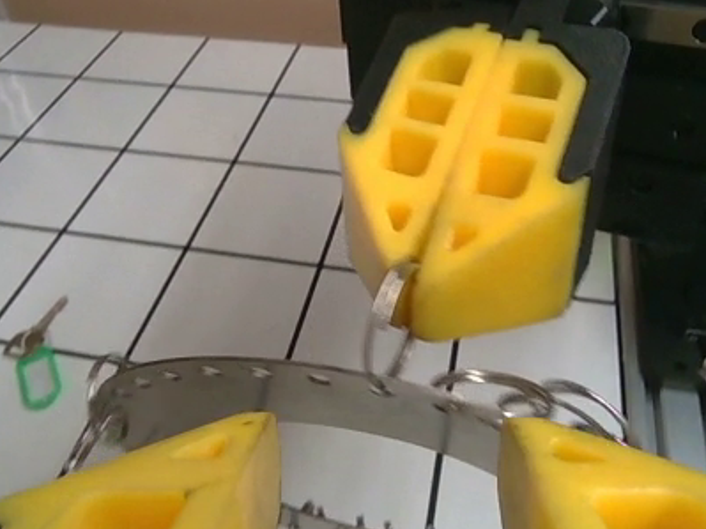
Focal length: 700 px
How far does the small silvery metal key seen at (x=36, y=363) sit to either side of the jaws? Report lengths in cm.
21.5 to the left
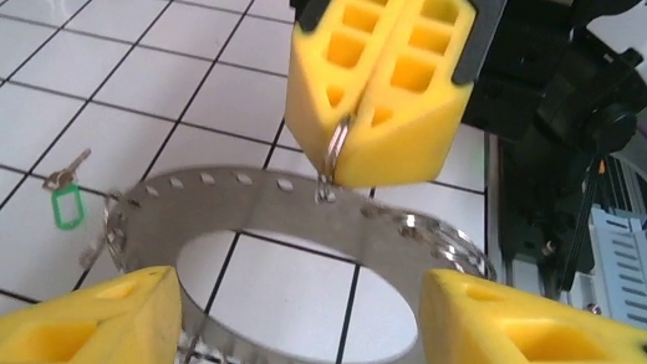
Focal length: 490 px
How far does the key seen at (x=64, y=178) sit to either side of the jaws? Report lengths in cm.
20.5 to the left
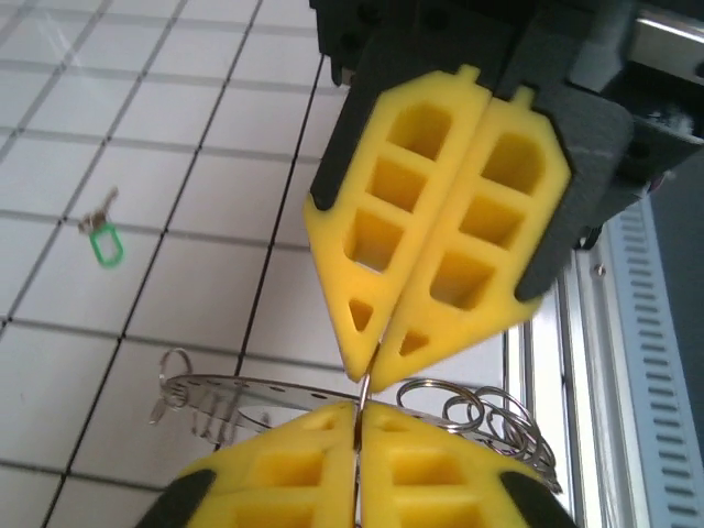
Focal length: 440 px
How far does the small silvery metal key seen at (x=101, y=231) sit to either side of the jaws? Report lengths in cm.
22.8 to the left
